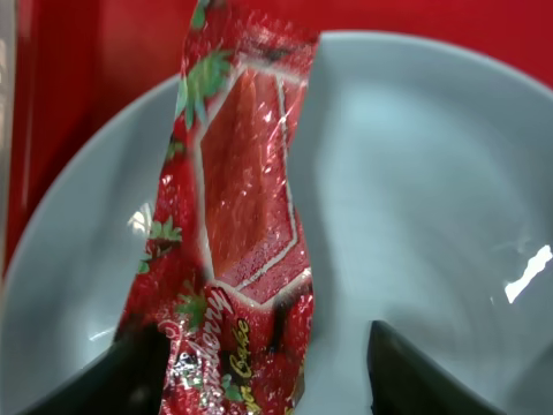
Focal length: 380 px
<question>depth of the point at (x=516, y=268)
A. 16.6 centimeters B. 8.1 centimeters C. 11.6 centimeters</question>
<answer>C. 11.6 centimeters</answer>
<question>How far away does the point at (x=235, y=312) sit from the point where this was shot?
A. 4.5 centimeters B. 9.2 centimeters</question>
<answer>B. 9.2 centimeters</answer>
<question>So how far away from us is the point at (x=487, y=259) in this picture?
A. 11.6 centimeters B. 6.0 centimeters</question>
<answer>A. 11.6 centimeters</answer>
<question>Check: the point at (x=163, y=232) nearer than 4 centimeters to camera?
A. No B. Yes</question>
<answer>A. No</answer>
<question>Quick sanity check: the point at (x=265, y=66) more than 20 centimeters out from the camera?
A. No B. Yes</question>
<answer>A. No</answer>
